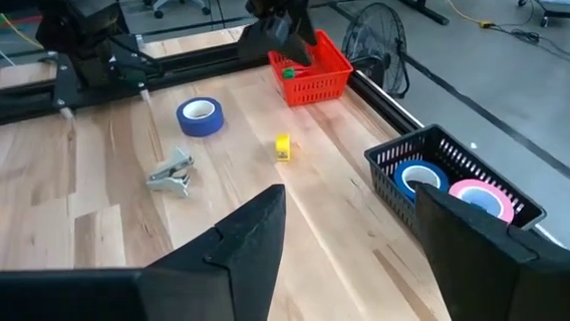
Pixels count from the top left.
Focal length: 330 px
* **the pink tape roll at (473, 191) left-right relation to gripper:** Right
* **hand lateral shift for the black bin at (429, 144):** Right 12cm
* **end effector to the pink tape roll at (473, 191) axial:** 20cm
